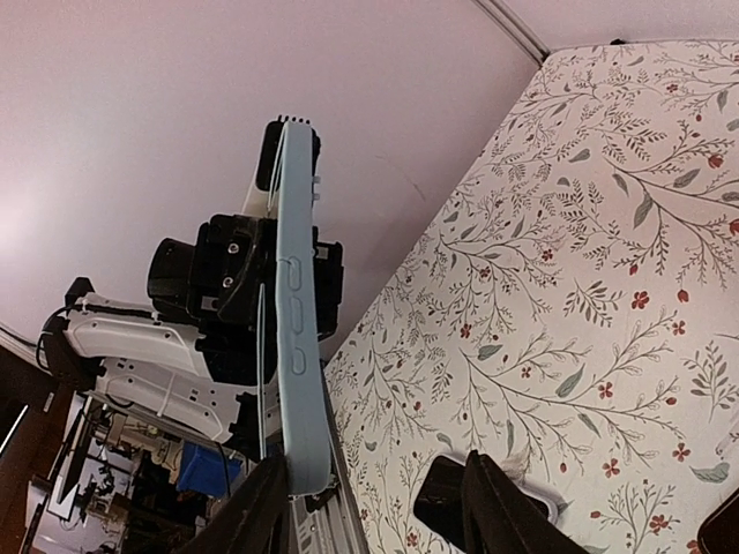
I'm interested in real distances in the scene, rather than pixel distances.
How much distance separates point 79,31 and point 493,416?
78.7 centimetres

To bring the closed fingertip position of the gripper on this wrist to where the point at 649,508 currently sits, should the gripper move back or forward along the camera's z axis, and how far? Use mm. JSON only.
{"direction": "forward", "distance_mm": 92}

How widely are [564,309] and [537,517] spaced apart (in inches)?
12.34

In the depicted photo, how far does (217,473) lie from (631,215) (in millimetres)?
901

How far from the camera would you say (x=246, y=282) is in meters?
0.196

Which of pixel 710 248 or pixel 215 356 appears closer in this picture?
pixel 710 248

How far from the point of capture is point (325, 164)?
62.5cm

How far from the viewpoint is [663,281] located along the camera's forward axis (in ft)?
0.846

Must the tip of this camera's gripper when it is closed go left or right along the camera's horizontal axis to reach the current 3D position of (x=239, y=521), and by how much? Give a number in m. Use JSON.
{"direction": "left", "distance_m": 0.027}

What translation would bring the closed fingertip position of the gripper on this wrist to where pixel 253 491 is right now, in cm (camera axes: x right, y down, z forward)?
(-2.7, -0.6, -2.0)

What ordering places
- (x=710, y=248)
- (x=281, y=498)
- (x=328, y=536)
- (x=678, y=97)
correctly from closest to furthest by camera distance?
(x=281, y=498), (x=710, y=248), (x=678, y=97), (x=328, y=536)

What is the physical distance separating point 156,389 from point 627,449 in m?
0.501

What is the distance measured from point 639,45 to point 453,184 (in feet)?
1.315

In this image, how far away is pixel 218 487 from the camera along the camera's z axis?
78.5cm

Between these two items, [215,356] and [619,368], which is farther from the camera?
[215,356]

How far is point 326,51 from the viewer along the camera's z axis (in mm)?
552

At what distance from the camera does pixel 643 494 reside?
0.194m

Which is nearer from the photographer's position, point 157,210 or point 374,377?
point 374,377

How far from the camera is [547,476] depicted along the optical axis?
0.266 metres

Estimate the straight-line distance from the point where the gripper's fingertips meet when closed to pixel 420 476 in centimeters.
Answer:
33.0

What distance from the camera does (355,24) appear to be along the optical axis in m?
0.544

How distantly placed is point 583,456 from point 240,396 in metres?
0.429

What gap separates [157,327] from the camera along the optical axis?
0.345 meters

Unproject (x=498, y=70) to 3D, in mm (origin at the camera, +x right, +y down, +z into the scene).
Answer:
(230, -371, 625)

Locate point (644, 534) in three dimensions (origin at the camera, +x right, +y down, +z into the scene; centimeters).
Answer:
(18.1, 17.1, 17.7)

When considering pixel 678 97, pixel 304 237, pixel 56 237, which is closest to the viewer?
pixel 304 237

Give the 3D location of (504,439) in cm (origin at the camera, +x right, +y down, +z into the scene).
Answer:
(11.9, 14.7, 32.1)
